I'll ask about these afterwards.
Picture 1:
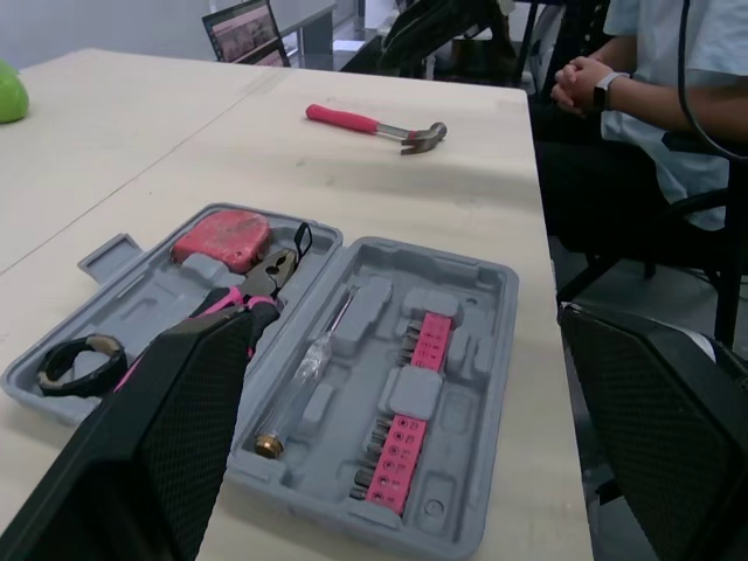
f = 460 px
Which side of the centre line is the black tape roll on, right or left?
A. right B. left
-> B.
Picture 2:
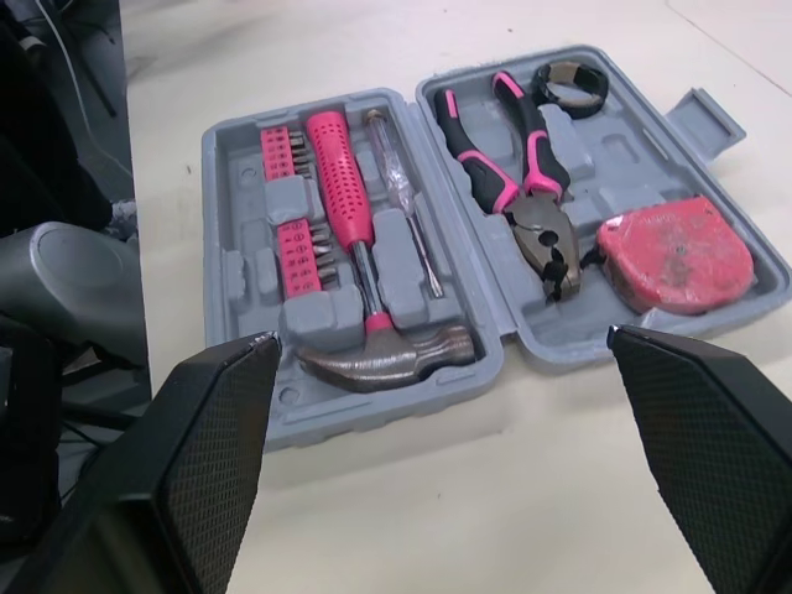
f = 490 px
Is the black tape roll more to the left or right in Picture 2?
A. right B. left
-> A.
